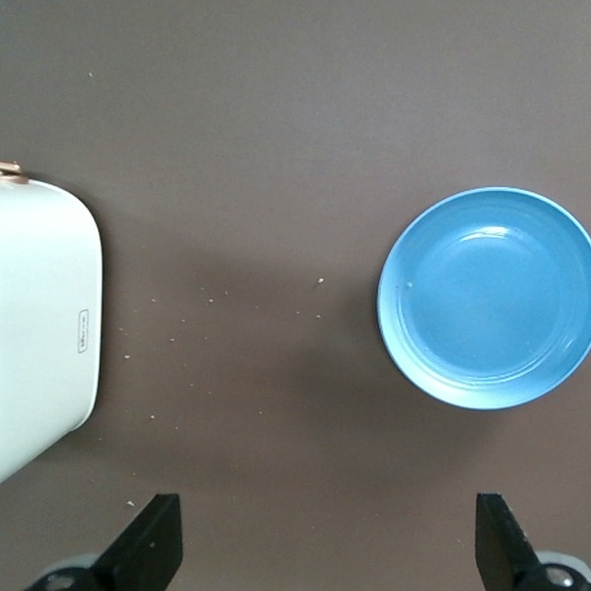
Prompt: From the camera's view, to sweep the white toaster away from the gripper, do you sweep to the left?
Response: Yes.

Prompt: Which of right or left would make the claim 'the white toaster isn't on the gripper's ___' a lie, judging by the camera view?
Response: Left.

